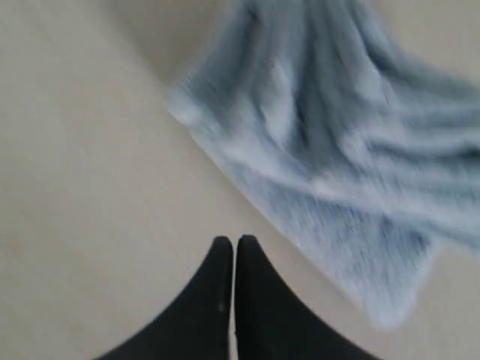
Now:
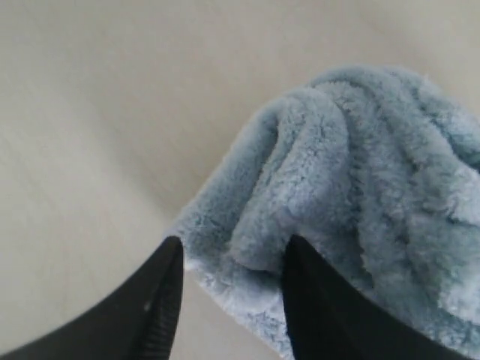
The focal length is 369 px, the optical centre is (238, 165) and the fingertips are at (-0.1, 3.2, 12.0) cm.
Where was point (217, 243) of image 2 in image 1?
[213, 99]
